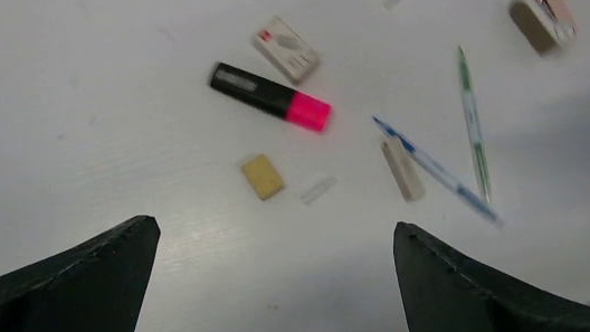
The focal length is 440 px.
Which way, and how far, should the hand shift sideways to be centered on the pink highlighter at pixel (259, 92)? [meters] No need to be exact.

Around 0.02 m left.

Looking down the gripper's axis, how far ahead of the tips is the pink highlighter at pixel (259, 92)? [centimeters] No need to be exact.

I'd say 21 cm.

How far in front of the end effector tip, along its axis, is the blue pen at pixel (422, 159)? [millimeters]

Approx. 174 mm.

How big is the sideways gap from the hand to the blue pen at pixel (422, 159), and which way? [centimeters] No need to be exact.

I'd say 12 cm right.

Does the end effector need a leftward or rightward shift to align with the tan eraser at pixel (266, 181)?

Hmm, left.

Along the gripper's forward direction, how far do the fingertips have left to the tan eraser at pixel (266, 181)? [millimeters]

143 mm more.

